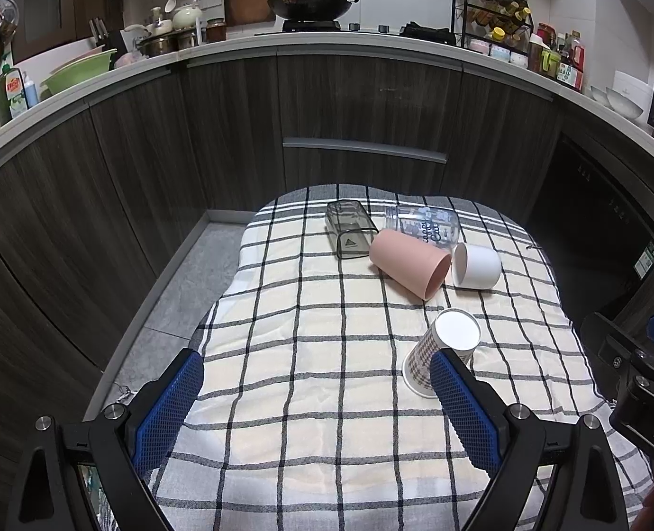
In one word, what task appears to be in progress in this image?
Tidying

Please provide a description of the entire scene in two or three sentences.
A fisheye view shows a kitchen with dark wood-grain cabinets and a light countertop holding bottles, bowls and cookware. In the foreground, a surface covered with a checked cloth holds several cups and glass containers, most of them lying on their sides. Two black gripper fingers with blue textured pads extend into the view from the bottom.

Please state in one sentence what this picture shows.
The picture shows a gripper with blue pads positioned over a cloth-covered surface in a kitchen, where an assortment of cups and glass containers has been placed.

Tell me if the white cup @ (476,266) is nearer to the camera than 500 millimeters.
Yes

